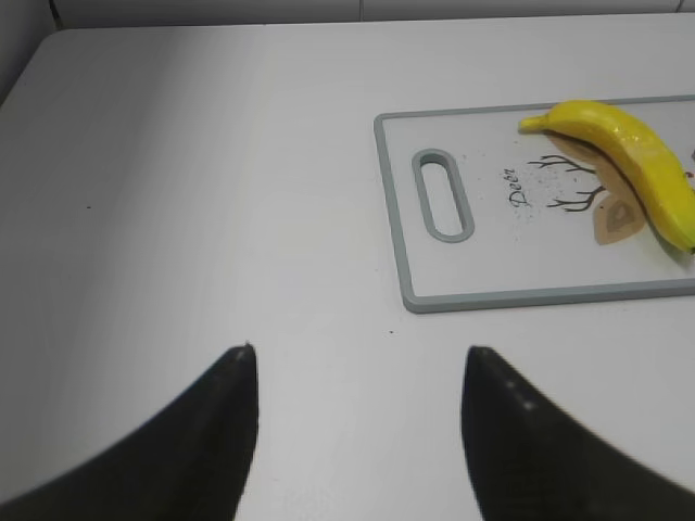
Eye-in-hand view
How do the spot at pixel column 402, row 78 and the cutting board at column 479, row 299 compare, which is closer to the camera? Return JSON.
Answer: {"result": "cutting board at column 479, row 299"}
